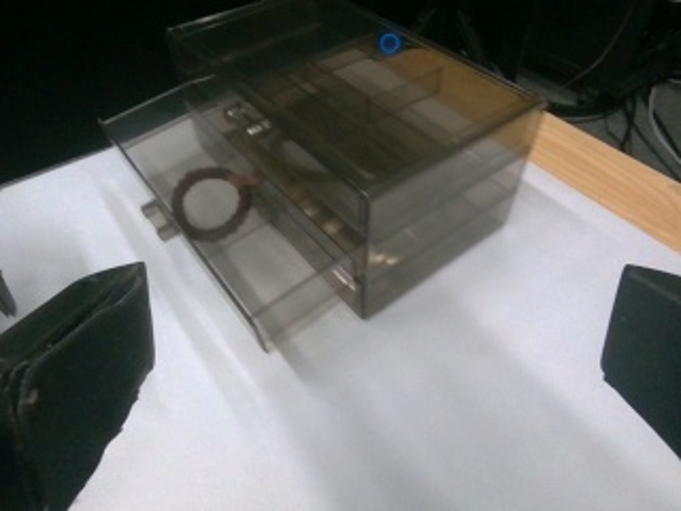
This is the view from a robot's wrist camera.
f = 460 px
Depth-wise, which is further back, the surface at (350, 182) or the surface at (675, 47)? Answer in JSON.
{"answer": "surface at (675, 47)"}
Tell me the distance from the viewpoint to the surface at (379, 209). I need it in cm. Answer in JSON.
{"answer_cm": 22.6}
Estimate how far from the lens the surface at (154, 220) is. I need it in cm. Answer in JSON.
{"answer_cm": 28.7}
Let me know the depth of the surface at (35, 335). I need it in cm. Answer in JSON.
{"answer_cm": 6.1}
Find the distance between the surface at (103, 318) and the surface at (350, 182). I need it in cm. Answer in JSON.
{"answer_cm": 16.2}
Which object lies further away from the lens, the surface at (103, 318) or the surface at (381, 277)? Answer in JSON.
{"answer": "surface at (381, 277)"}
Now find how far the surface at (381, 277) is from the surface at (154, 220). I need it in cm. Answer in JSON.
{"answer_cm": 14.6}
